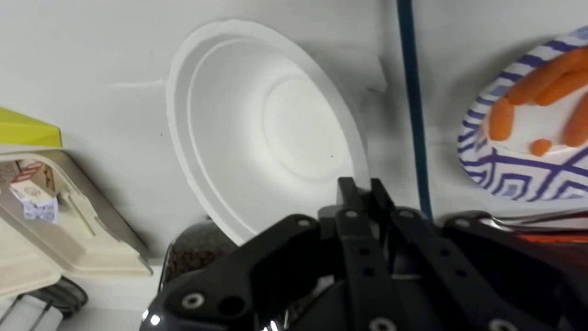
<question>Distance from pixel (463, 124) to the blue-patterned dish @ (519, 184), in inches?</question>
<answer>~3.3 inches</answer>
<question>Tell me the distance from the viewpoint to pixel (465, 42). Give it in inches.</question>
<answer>I'd say 9.1 inches.</answer>
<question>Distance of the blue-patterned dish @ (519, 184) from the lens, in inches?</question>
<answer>Depth: 10.8 inches.</answer>
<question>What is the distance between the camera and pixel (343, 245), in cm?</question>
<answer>10.1 centimeters from the camera.</answer>
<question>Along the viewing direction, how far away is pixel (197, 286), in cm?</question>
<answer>I'd estimate 9.0 centimeters.</answer>
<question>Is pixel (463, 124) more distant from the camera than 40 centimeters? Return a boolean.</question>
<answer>False</answer>
